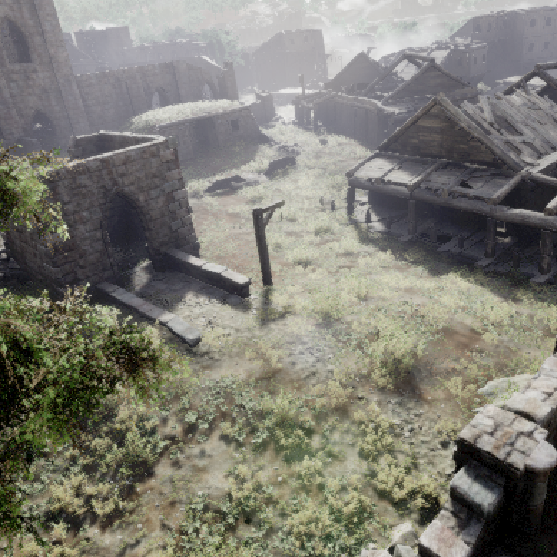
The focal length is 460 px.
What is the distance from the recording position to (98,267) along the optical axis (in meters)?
18.0

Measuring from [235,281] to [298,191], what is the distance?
1445 cm

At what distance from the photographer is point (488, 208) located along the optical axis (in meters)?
19.0

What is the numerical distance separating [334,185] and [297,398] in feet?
68.2

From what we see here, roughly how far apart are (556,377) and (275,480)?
693 cm

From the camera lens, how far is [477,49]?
50.6m

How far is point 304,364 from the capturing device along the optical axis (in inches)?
541

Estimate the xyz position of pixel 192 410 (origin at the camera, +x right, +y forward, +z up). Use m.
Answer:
(-2.25, 12.50, -3.45)

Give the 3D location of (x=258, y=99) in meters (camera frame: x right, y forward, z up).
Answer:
(-2.07, 48.08, 19.16)

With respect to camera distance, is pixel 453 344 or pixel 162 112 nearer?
pixel 453 344

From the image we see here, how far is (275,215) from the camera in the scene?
26478 mm

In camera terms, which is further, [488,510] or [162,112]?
[162,112]

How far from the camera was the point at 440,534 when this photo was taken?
28.3 feet

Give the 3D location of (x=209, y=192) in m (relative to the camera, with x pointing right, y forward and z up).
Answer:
(-4.37, 29.57, 5.61)

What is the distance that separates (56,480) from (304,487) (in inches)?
220

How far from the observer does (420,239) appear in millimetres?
22543

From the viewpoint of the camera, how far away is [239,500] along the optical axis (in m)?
10.2

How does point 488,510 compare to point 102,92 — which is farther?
point 102,92

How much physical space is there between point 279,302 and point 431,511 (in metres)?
8.49

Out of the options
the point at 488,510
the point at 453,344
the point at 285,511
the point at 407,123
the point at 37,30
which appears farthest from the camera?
the point at 37,30

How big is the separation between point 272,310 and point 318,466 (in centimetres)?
609

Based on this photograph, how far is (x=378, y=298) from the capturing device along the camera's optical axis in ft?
55.6

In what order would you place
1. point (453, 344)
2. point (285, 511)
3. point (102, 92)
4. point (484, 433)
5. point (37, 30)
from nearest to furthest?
point (484, 433), point (285, 511), point (453, 344), point (37, 30), point (102, 92)
